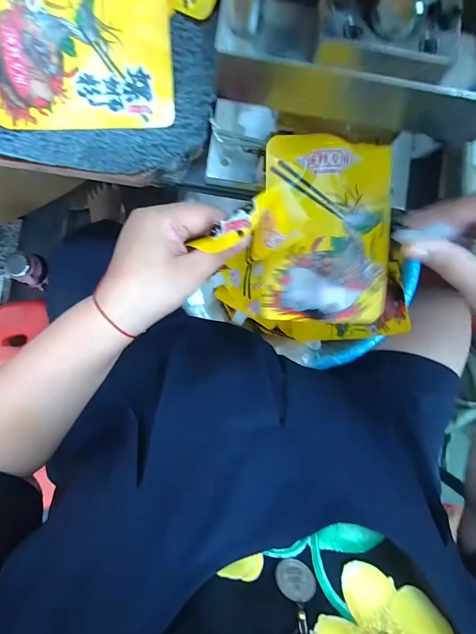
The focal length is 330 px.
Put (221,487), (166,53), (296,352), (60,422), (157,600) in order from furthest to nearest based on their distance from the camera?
1. (296,352)
2. (166,53)
3. (60,422)
4. (221,487)
5. (157,600)

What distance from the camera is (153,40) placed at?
32.9 centimetres

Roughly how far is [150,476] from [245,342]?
209mm

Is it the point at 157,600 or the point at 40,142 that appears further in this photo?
the point at 40,142

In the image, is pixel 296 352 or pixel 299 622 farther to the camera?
pixel 296 352

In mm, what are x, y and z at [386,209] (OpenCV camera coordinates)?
(139, -101, 313)

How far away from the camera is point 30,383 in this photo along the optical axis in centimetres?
26.7

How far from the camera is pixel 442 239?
0.23 m

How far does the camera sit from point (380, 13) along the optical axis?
183mm

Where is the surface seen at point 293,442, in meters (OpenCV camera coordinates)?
(0.051, 0.115, 0.310)

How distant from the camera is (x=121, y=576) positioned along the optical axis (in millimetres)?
192

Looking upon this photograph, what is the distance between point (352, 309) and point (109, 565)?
11.10 inches

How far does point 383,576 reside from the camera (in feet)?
0.70

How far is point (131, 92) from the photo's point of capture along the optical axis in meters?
0.34

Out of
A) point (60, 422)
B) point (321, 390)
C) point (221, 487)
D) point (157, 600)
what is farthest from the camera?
point (321, 390)

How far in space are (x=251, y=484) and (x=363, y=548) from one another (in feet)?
0.27

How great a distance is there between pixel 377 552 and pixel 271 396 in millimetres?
162

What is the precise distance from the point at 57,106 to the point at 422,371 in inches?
22.62

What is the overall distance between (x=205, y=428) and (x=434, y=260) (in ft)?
0.76

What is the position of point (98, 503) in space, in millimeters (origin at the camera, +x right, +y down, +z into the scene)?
(-98, 132, 237)

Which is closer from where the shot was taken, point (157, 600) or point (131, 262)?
point (157, 600)

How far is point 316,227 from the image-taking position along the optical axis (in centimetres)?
32.1

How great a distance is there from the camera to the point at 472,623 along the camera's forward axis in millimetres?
202
